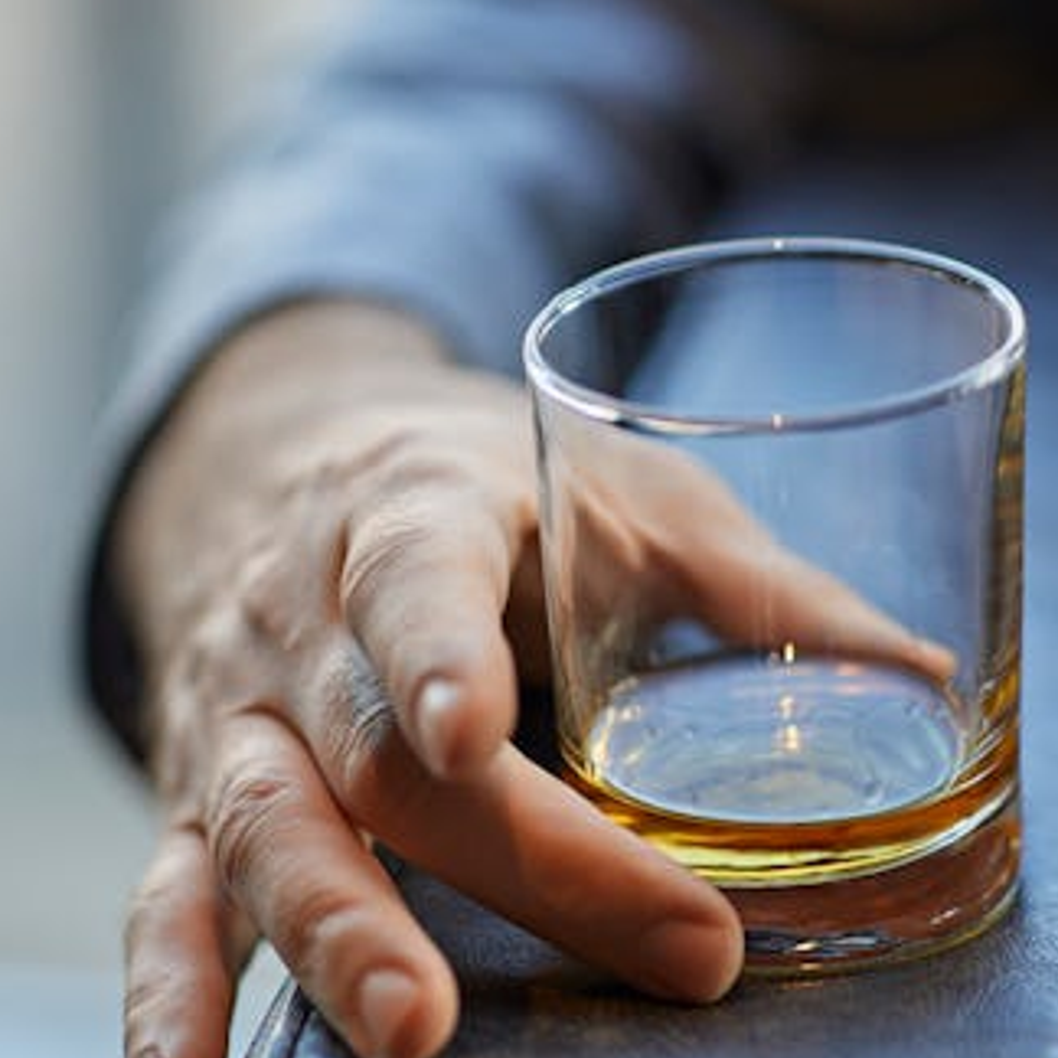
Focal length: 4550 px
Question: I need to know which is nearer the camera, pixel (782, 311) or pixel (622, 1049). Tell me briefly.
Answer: Pixel (622, 1049) is closer to the camera.

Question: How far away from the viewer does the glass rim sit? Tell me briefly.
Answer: 0.700 m, roughly.

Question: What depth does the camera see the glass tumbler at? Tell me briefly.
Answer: Around 0.731 m.

